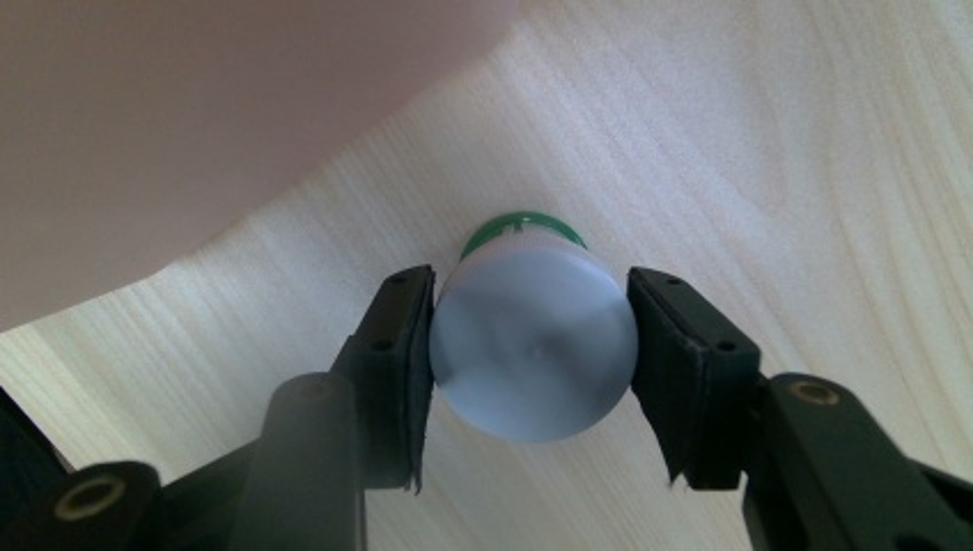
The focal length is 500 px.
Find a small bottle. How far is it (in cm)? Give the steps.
Pixel: (531, 331)
Endpoints: (462, 259), (599, 419)
Size in pixels = √((599 − 462)² + (419 − 259)²) = 211 px
True size ≈ 3.8 cm
Distance from the camera = focal length × true size ÷ size in pixels = 500 × 3.8 ÷ 211 = 9.0 cm
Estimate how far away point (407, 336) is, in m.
0.078
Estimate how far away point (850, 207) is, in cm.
13.8
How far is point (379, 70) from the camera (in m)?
0.129
